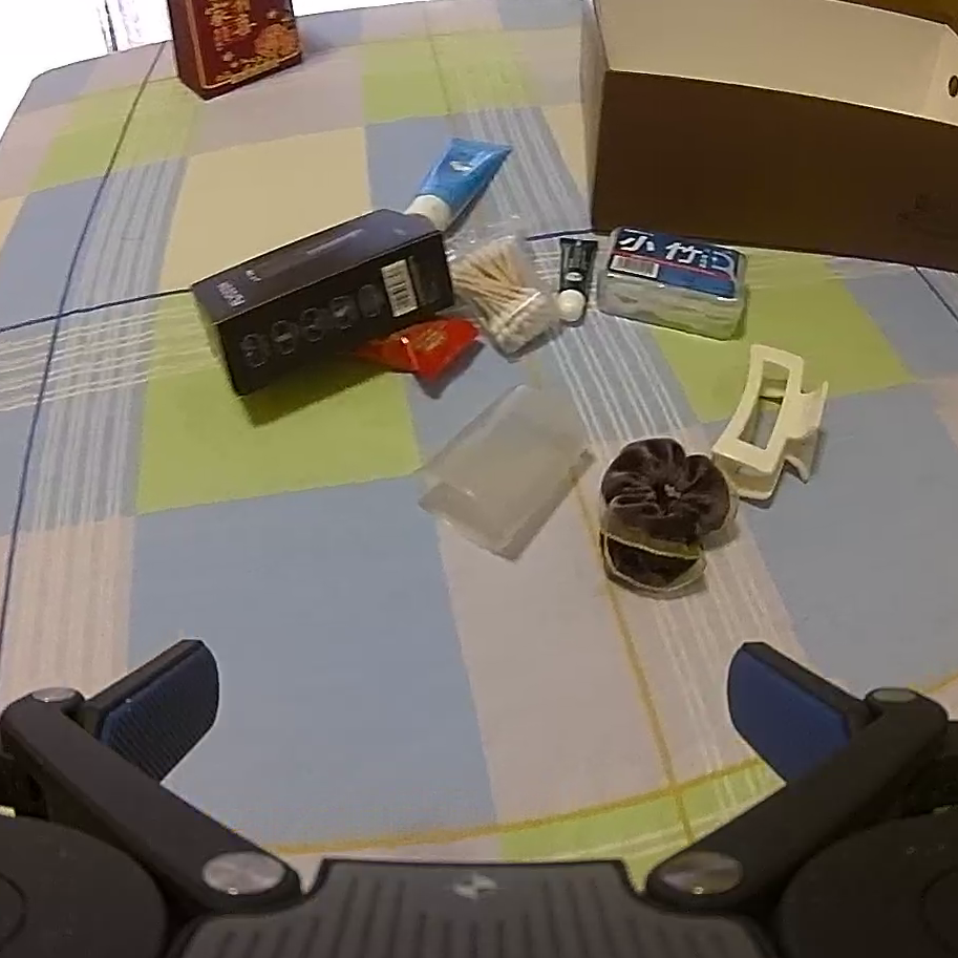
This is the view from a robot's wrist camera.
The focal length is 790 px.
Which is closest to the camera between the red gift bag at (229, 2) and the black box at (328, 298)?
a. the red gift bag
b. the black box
b
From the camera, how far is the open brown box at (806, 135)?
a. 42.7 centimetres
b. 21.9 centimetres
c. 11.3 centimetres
a
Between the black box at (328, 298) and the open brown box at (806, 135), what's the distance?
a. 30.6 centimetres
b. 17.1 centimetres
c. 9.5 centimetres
a
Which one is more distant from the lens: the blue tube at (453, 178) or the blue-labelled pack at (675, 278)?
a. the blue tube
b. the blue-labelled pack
a
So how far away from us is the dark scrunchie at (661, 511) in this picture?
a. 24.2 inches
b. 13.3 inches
b
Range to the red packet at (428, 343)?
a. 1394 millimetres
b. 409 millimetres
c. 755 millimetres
b
